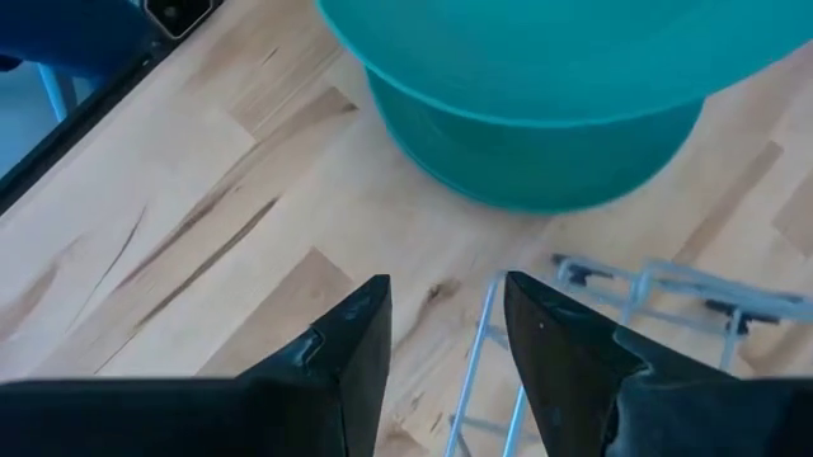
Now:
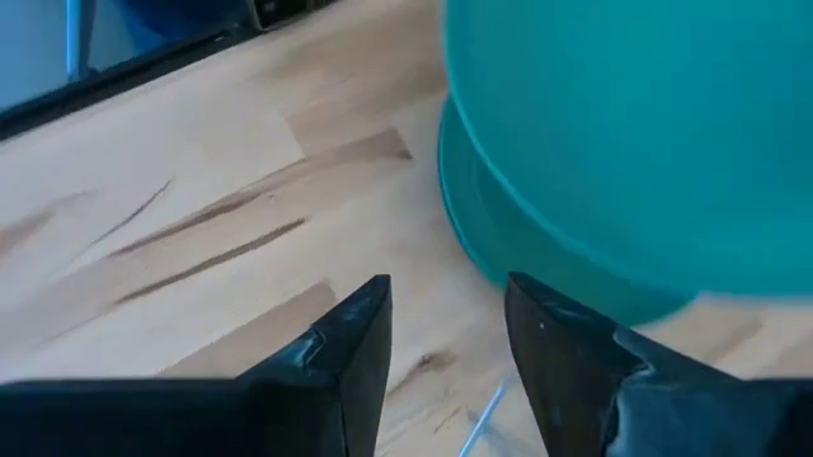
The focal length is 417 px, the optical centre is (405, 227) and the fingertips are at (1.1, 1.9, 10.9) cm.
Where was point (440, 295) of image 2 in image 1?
[426, 227]
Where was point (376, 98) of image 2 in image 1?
[303, 63]
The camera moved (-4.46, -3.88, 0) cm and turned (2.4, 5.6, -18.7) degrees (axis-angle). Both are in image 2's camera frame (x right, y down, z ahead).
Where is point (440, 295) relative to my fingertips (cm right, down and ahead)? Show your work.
In image 1: (426, 227)
Lens distortion: small
Without the rotation = (426, 227) rotated by (-2.4, -5.6, 18.7) degrees = (382, 244)
Disparity in x = 382 - 440 = -58 px
Pixels from centre = 382 - 405 = -23 px
Depth = (focal length · move right - pixels from centre · move ahead) / disparity = (417 · (-4.46) - (-23) · 0) / (-58) = (-1859.82 - 0) / (-58) = -1859.82 / (-58) = 32.1 cm
Right of the camera = (x - centre x) · depth / focal length = (440 - 405) · 32.1 / 417 = 2.7 cm
Down from the camera = (y - centre y) · depth / focal length = (295 - 227) · 32.1 / 417 = 5.2 cm
From the fingertips = (right, down, depth) - fingertips = (2.7, 5.2, 32.1) - (1.1, 1.9, 10.9) = (1.6, 3.3, 21.2) cm
Would closing now pinch that exact spot? no
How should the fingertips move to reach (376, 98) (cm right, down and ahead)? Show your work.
In image 1: (303, 63)
Lens distortion: small
Without the rotation = (303, 63) rotated by (-2.4, -5.6, 18.7) degrees = (318, 49)
Disparity in x = 318 - 376 = -58 px
Pixels from centre = 318 - 405 = -87 px
Depth = (focal length · move right - pixels from centre · move ahead) / disparity = (417 · (-4.46) - (-87) · 0) / (-58) = (-1859.82 - 0) / (-58) = -1859.82 / (-58) = 32.1 cm
Right of the camera = (x - centre x) · depth / focal length = (376 - 405) · 32.1 / 417 = -2.2 cm
Down from the camera = (y - centre y) · depth / focal length = (98 - 227) · 32.1 / 417 = -9.9 cm
From the fingertips = (right, down, depth) - fingertips = (-2.2, -9.9, 32.1) - (1.1, 1.9, 10.9) = (-3.3, -11.8, 21.2) cm
Would closing now pinch that exact spot? no
